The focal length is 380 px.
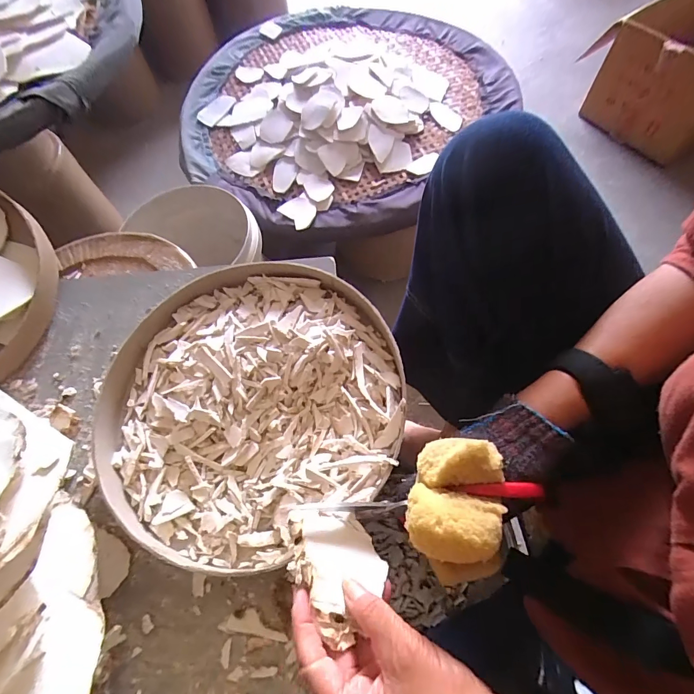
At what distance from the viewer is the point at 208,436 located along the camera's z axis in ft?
1.254

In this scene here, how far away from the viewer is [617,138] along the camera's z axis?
1.131m

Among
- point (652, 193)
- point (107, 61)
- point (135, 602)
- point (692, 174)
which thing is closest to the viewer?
point (135, 602)

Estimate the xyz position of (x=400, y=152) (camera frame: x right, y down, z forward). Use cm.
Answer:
(11.7, -43.0, 83.4)

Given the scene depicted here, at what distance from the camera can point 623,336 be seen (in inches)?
11.20

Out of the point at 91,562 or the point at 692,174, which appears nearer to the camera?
the point at 91,562

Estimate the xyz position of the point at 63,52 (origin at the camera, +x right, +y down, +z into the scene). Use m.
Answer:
(-0.541, -0.563, 0.709)

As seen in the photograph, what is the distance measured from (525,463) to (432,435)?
0.823 ft

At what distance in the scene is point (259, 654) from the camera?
323 millimetres

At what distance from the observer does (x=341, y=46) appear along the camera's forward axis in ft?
3.023

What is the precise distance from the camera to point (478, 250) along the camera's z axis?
0.346 m

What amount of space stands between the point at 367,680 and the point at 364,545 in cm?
7.7

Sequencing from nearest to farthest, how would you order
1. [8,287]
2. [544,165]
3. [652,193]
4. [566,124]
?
[544,165]
[8,287]
[652,193]
[566,124]

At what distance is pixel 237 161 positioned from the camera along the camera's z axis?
899 millimetres

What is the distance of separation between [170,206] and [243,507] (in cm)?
72.8

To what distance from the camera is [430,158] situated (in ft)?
2.779

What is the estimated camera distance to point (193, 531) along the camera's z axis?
1.157 ft

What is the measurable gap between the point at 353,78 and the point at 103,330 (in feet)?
2.474

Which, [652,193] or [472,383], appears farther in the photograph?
[652,193]

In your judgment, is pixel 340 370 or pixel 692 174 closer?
pixel 340 370

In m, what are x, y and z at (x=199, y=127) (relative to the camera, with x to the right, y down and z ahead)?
(-0.376, -0.560, 0.957)

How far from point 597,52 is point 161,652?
161.4cm

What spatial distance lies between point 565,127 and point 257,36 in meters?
0.964
